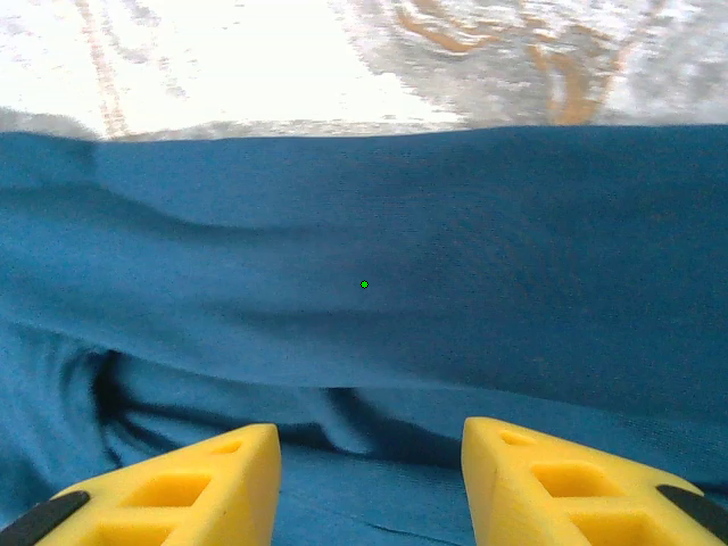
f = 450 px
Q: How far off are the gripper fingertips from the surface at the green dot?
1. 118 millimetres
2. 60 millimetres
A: 2
